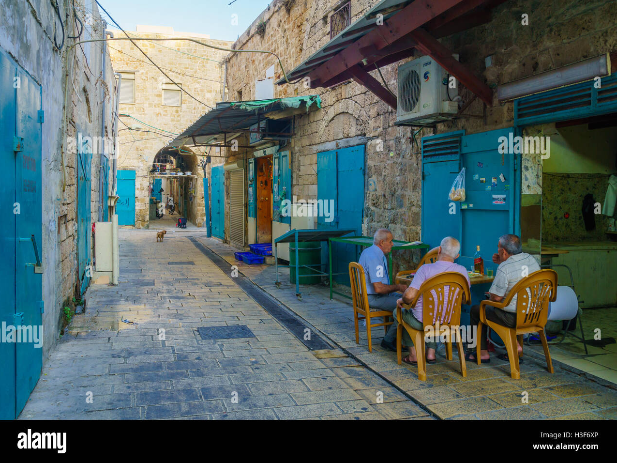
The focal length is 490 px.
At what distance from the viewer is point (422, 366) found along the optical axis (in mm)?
4529

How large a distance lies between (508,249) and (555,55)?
1978mm

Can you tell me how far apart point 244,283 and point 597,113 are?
22.4 feet

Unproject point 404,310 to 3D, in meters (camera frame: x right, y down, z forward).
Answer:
(0.94, 0.77, 4.80)

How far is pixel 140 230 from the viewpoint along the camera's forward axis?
22.8 metres

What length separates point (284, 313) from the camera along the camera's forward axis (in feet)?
23.7

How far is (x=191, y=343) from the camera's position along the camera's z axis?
5627 millimetres

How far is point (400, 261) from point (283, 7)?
25.4 feet

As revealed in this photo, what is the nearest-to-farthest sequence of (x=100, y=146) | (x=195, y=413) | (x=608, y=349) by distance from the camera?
(x=195, y=413)
(x=608, y=349)
(x=100, y=146)

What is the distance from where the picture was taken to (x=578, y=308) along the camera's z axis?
5.33 m

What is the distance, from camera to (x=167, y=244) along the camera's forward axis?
16.9m

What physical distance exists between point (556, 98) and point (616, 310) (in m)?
3.83

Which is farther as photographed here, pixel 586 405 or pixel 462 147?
pixel 462 147

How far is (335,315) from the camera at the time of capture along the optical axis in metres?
7.04

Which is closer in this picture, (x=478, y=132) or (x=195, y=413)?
(x=195, y=413)

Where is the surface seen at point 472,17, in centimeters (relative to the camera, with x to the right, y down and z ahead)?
(187, -244, 561)

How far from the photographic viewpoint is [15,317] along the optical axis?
11.2 ft

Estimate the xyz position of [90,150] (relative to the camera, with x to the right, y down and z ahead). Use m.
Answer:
(-4.07, -1.51, 9.17)

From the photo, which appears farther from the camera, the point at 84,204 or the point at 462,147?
the point at 84,204

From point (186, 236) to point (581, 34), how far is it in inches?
714

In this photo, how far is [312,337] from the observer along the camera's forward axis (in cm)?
599

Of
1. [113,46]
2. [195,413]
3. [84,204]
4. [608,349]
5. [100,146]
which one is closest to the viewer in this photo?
[195,413]

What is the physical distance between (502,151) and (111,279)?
7.03 metres
